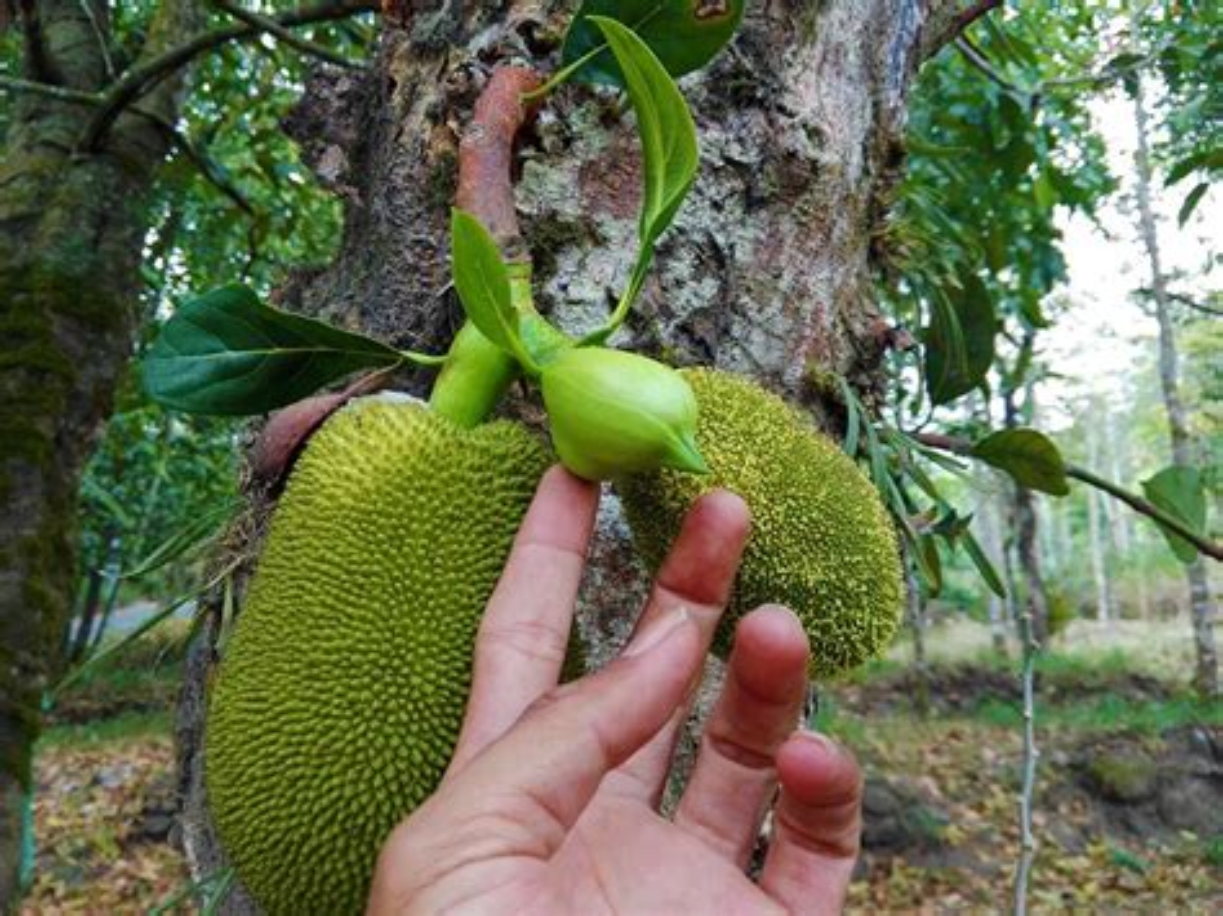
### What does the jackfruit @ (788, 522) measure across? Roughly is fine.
3 in.

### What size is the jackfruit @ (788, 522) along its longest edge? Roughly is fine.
4 in.

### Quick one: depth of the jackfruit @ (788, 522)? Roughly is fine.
20 in.

